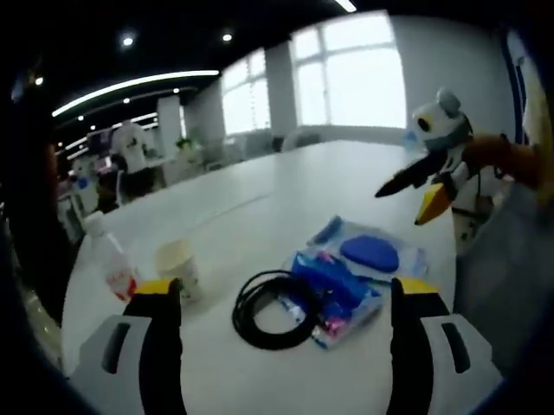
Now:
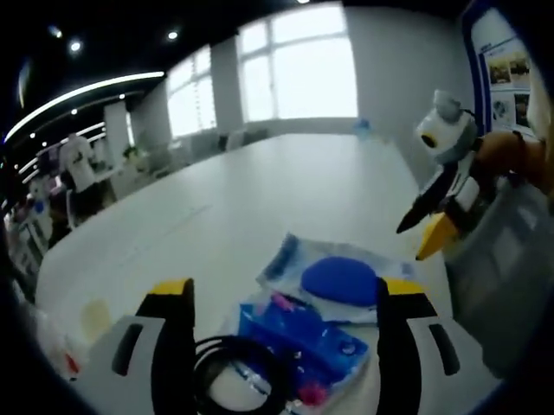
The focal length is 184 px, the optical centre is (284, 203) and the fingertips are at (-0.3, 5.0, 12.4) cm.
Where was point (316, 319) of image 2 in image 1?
[348, 272]
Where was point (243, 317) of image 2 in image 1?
[296, 261]
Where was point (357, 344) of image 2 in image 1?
[376, 293]
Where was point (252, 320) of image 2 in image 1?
[302, 264]
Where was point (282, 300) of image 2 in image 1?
[326, 255]
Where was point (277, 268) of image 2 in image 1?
[323, 237]
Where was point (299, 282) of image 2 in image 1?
[339, 249]
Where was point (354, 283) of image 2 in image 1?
[380, 255]
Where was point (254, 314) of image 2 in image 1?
[305, 260]
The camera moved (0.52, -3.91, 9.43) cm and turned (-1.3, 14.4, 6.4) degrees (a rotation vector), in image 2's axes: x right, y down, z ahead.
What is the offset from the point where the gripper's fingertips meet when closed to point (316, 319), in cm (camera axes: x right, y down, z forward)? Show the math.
Match in image 1: (348, 272)
Lens distortion: too large to triangulate
Depth ≈ 17.2 cm
Right of the camera ≈ 3.5 cm
Down from the camera ≈ 12.9 cm
From the fingertips = (right, down, depth) − fingertips = (3.5, 12.9, 17.2) − (-0.3, 5.0, 12.4) = (3.8, 7.9, 4.8) cm
Would the fingertips close on that exact spot? no
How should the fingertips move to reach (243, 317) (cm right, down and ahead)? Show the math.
Match in image 1: (296, 261)
Lens distortion: too large to triangulate
Depth ≈ 16.0 cm
Right of the camera ≈ -4.2 cm
Down from the camera ≈ 11.9 cm
From the fingertips = (right, down, depth) − fingertips = (-4.2, 11.9, 16.0) − (-0.3, 5.0, 12.4) = (-3.9, 6.9, 3.6) cm
Would the fingertips close on that exact spot? no
